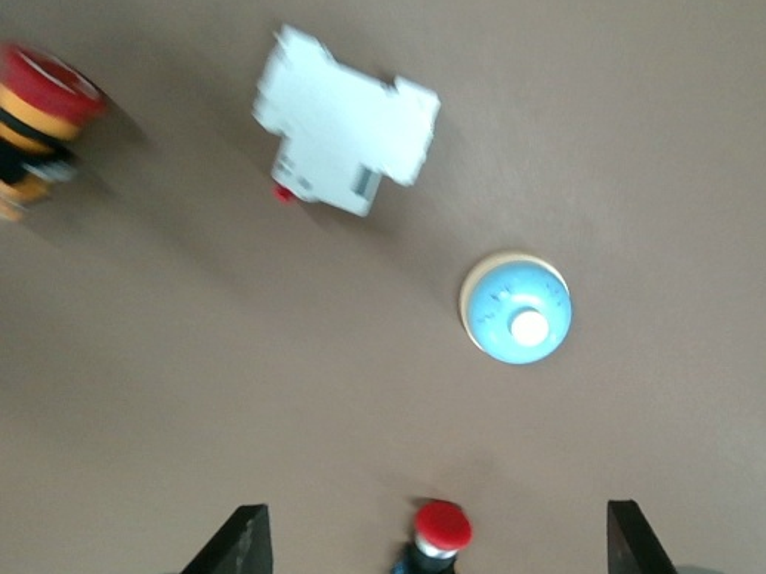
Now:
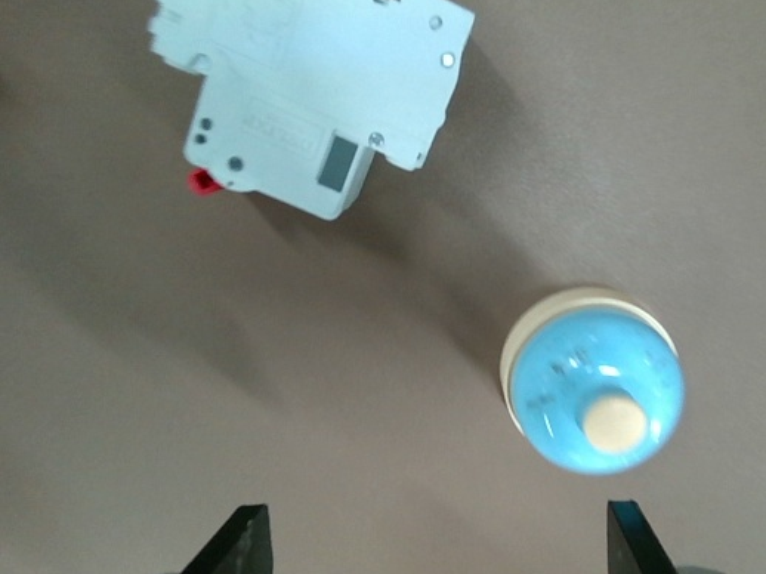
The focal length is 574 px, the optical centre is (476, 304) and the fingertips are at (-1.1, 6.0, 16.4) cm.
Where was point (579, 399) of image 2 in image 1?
[509, 316]
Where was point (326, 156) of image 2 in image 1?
[356, 178]
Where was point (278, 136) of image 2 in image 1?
[330, 168]
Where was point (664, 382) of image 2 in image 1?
[558, 303]
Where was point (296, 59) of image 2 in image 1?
[339, 125]
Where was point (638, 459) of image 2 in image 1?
[545, 352]
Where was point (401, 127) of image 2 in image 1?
[399, 161]
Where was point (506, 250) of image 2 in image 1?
[460, 229]
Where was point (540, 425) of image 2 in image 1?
[486, 333]
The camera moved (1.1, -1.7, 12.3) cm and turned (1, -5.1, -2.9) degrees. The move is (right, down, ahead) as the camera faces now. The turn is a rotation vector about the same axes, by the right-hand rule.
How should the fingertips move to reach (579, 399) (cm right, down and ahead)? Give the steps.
Same point in image 1: (509, 316)
Lens distortion: small
With the camera's turn undone = (509, 316) rotated by (-1, 5.1, 2.9) degrees = (560, 329)
Disparity in y = 329 − 399 = -70 px
Pixels from centre = 329 − 304 = 25 px
Depth = (focal length × move down − pixels from centre × move ahead) / disparity = (574 × (-1.7) − 25 × 12.3) / (-70) = (-975.8 − 307.5) / (-70) = -1283.3 / (-70) = 18.3 cm
Right of the camera = (x − centre x) × depth / focal length = (579 − 476) × 18.3 / 574 = 3.3 cm
Down from the camera = (y − centre y) × depth / focal length = (399 − 304) × 18.3 / 574 = 3.0 cm
From the fingertips = (right, down, depth) − fingertips = (3.3, 3.0, 18.3) − (-1.1, 6.0, 16.4) = (4.4, -3.0, 1.9) cm
Would the fingertips close on that exact spot? no
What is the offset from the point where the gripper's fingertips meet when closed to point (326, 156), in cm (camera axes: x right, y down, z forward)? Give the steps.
Same point in image 1: (356, 178)
Lens distortion: small
With the camera's turn undone = (356, 178) rotated by (-1, 5.1, 2.9) degrees = (415, 186)
Disparity in x = 415 − 326 = 89 px
Pixels from centre = 415 − 476 = -61 px
Depth = (focal length × move right − pixels from centre × move ahead) / disparity = (574 × 1.1 − (-61) × 12.3) / 89 = (631.4 − (-750.3)) / 89 = 1381.7 / 89 = 15.5 cm
Right of the camera = (x − centre x) × depth / focal length = (326 − 476) × 15.5 / 574 = -4.1 cm
Down from the camera = (y − centre y) × depth / focal length = (156 − 304) × 15.5 / 574 = -4.0 cm
From the fingertips = (right, down, depth) − fingertips = (-4.1, -4.0, 15.5) − (-1.1, 6.0, 16.4) = (-3.0, -10.0, -0.9) cm
Would the fingertips close on that exact spot? no
